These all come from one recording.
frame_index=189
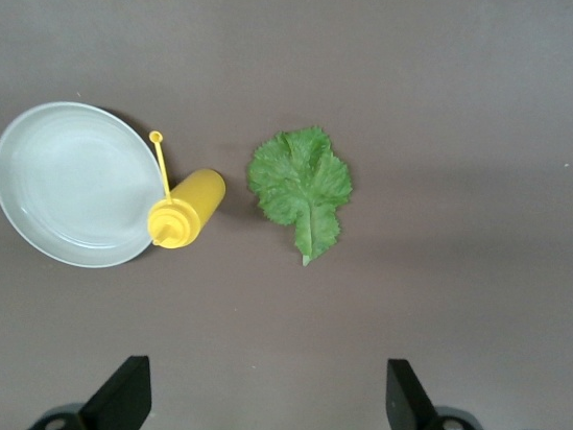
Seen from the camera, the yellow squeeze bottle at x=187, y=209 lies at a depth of thirty-six centimetres.
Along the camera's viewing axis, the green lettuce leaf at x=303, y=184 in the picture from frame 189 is forty-seven centimetres out.
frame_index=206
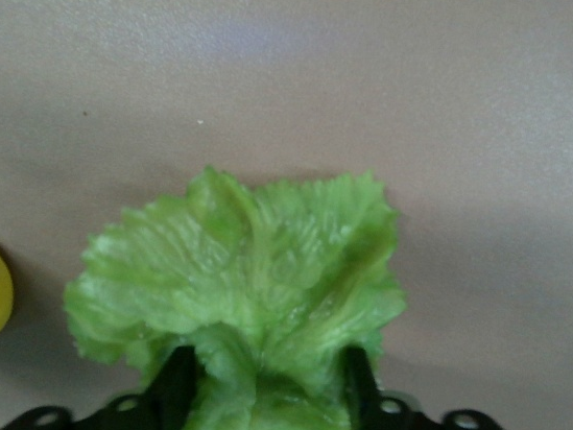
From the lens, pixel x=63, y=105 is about fourteen centimetres away.
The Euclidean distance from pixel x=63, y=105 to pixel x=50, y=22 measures three centimetres.
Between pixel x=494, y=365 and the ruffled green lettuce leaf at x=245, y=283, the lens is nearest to the ruffled green lettuce leaf at x=245, y=283.
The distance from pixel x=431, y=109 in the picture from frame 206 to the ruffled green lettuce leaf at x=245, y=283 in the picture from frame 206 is eight centimetres.
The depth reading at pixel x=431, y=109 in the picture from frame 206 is thirteen centimetres.
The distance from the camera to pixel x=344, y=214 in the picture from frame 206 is thirteen centimetres.
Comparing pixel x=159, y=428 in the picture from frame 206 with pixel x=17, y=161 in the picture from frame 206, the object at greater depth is pixel x=17, y=161 in the picture from frame 206.
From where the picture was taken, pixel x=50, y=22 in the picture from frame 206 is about thirteen centimetres away.
